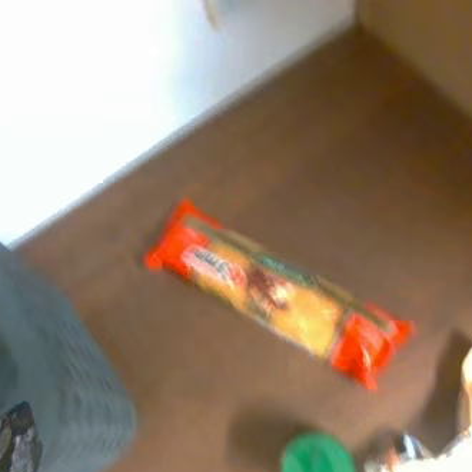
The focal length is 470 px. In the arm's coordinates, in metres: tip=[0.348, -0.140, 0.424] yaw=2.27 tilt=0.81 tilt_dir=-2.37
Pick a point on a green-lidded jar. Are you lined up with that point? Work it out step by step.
Green-lidded jar: pixel (316, 459)
Where the gripper would land if lowered straight down: (313, 438)
Offset right in the image ~ 0.003 m
Offset up in the image ~ -0.018 m
Image right, in the arm's axes = (cos(yaw), sin(yaw)) = (cos(2.27), sin(2.27)) = (-0.644, 0.765)
Image up, in the arm's axes = (-sin(yaw), cos(yaw)) = (-0.765, -0.644)
Move = offset right * image right + offset up * image up = 0.003 * (-0.644, 0.765) + (-0.018) * (-0.765, -0.644) = (0.012, 0.014) m
New position = tip + move = (0.348, -0.140) + (0.012, 0.014) = (0.360, -0.126) m
Length of the move = sqrt(0.012**2 + 0.014**2) = 0.018 m
Lined up (within 0.02 m)? 0.018 < 0.02, so yes
